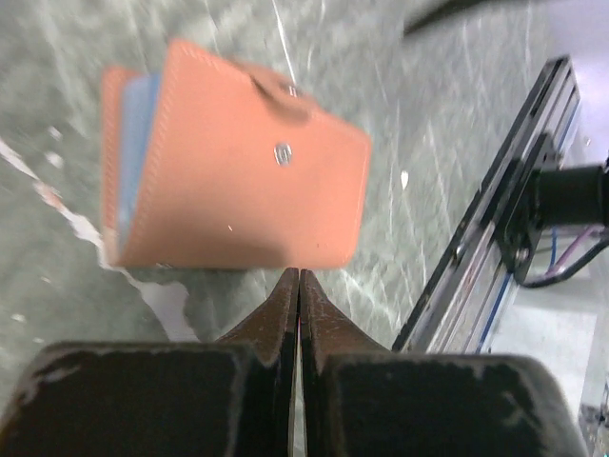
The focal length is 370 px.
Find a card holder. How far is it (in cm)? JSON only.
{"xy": [231, 173], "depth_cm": 13.7}
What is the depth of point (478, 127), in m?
0.34
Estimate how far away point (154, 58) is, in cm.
14.7
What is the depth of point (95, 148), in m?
0.13
